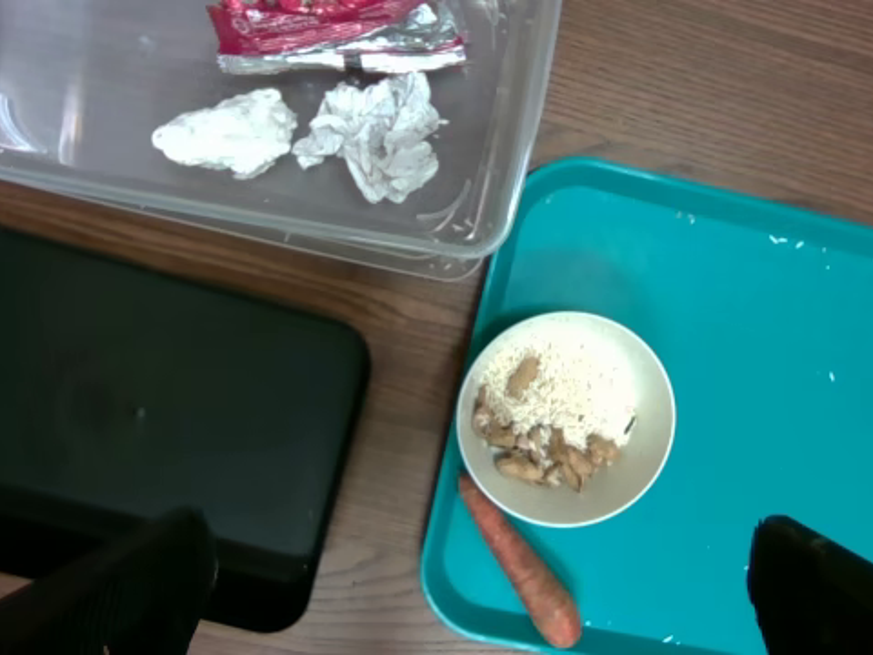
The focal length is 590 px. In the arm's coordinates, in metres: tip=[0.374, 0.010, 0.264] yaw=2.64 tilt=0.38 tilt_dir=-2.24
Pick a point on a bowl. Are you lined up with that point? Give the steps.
Bowl: pixel (564, 419)
Where the gripper would land: (453, 350)
Gap right in the image ≈ 0.064 m
Gap up in the image ≈ -0.037 m
Image right, in the arm's axes = (cos(yaw), sin(yaw)) = (cos(2.64), sin(2.64)) = (-0.877, 0.481)
Image up, in the arm's axes = (-sin(yaw), cos(yaw)) = (-0.481, -0.877)
Move = gap right * image right + gap up * image up = 0.064 * (-0.877, 0.481) + (-0.037) * (-0.481, -0.877) = (-0.038, 0.063) m
Goal = tip + move = (0.374, 0.010) + (-0.038, 0.063) = (0.336, 0.073) m
Length of the move = sqrt((-0.038)^2 + 0.063^2) = 0.074 m
Lined up (within 0.02 m)? 0.074 >= 0.02, so no
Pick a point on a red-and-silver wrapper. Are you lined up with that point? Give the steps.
Red-and-silver wrapper: pixel (328, 28)
Where the gripper would land: (453, 350)
Gap right in the image ≈ -0.065 m
Gap up in the image ≈ 0.171 m
Image right, in the arm's axes = (cos(yaw), sin(yaw)) = (cos(2.64), sin(2.64)) = (-0.877, 0.481)
Image up, in the arm's axes = (-sin(yaw), cos(yaw)) = (-0.481, -0.877)
Move = gap right * image right + gap up * image up = -0.065 * (-0.877, 0.481) + 0.171 * (-0.481, -0.877) = (-0.025, -0.181) m
Goal = tip + move = (0.374, 0.010) + (-0.025, -0.181) = (0.349, -0.171) m
Length of the move = sqrt((-0.025)^2 + (-0.181)^2) = 0.183 m
Lined up (within 0.02 m)? 0.183 >= 0.02, so no
